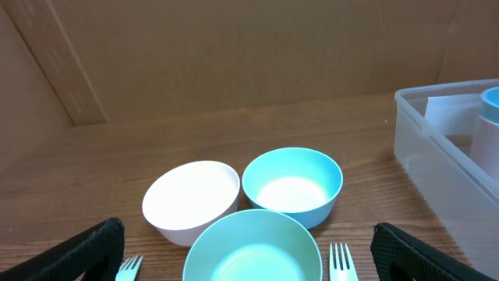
The gripper's vertical error to the green bowl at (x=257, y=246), expressed in its own frame, is one hundred forty-nine millimetres down.
The arm's lateral step to align the jaws with the fork at (x=341, y=268) is ninety millimetres right.
With respect to the gripper tips, the lateral displacement of the teal cup at (x=293, y=176) is sixty-three millimetres right.
The TCP must translate sideways to align with the green bowl, by nine millimetres right.
Counting only the direction the gripper points, the green bowl is ahead of the jaw tips by one hundred twenty-five millimetres.
Moving straight along its axis, the tool tip reaches the level of the teal cup at (x=293, y=176) after two hundred forty millimetres.
